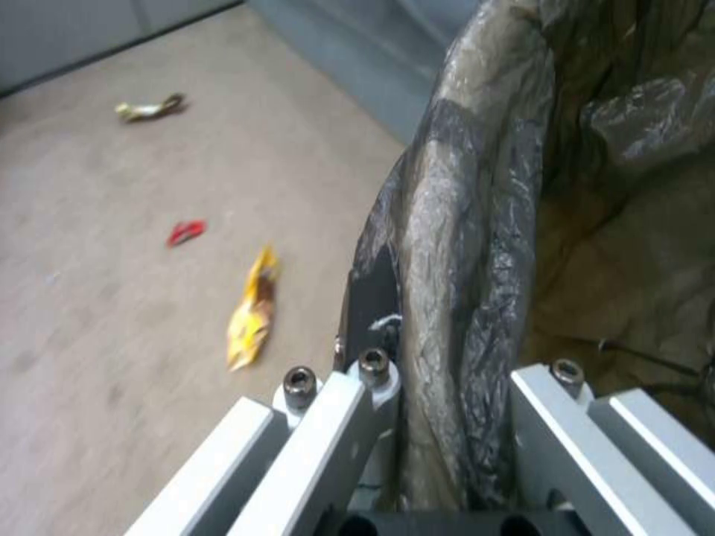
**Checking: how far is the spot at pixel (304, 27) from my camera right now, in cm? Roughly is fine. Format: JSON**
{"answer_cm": 85}

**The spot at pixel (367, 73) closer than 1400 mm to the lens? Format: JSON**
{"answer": true}

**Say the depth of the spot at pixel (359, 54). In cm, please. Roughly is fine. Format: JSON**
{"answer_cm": 73}

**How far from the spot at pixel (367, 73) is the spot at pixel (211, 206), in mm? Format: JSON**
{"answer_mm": 365}

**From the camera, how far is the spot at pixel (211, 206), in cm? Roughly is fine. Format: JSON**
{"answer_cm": 70}

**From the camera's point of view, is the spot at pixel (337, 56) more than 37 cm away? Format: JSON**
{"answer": true}

